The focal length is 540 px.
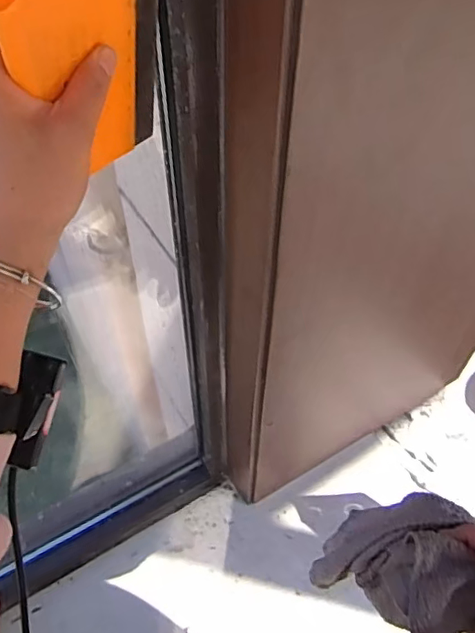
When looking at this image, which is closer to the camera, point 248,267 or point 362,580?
point 248,267

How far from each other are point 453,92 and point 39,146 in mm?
316

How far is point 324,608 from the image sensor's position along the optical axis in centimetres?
80.4

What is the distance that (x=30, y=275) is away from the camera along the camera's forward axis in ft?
0.88

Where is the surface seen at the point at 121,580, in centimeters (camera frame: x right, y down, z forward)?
(-17.5, 39.8, 81.7)

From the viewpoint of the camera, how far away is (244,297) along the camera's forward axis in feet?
1.70

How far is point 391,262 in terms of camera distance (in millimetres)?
559

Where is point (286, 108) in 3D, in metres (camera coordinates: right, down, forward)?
(0.031, -0.130, 0.337)

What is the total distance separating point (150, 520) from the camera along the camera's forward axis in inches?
34.42

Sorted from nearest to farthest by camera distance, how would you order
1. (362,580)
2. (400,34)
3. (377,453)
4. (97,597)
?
1. (400,34)
2. (362,580)
3. (97,597)
4. (377,453)

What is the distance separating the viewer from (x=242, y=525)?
874mm

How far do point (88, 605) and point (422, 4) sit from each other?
83.7 cm

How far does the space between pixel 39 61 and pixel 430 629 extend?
0.50 m

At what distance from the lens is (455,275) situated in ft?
2.24

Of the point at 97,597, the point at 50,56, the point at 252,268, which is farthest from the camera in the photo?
the point at 97,597

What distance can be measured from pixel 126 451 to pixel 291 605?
0.36 m

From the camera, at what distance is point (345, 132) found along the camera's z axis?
0.38 metres

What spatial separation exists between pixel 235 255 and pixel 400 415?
0.64 m

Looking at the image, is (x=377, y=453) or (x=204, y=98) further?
(x=377, y=453)

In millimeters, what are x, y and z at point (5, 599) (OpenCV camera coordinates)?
(-336, 410, 780)

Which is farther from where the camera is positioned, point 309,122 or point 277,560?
point 277,560

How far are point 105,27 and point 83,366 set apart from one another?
30.33 inches

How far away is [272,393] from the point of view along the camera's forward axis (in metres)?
0.64
